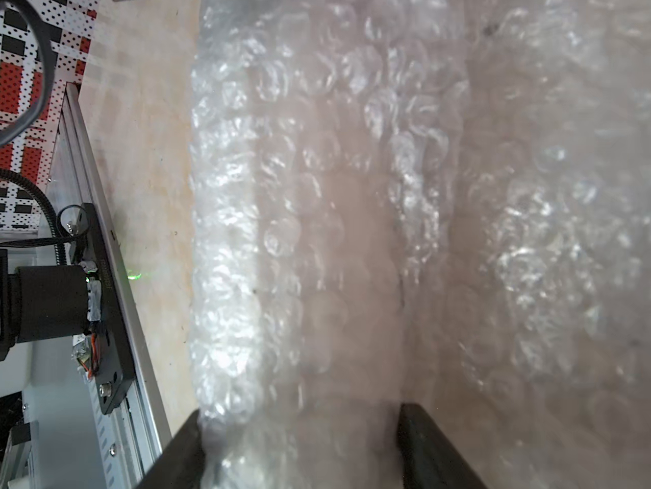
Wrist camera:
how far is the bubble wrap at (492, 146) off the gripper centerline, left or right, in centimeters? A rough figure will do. 5 cm right.
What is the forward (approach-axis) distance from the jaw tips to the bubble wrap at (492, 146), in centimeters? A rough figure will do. 4 cm.
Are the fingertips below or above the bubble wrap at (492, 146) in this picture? Below.
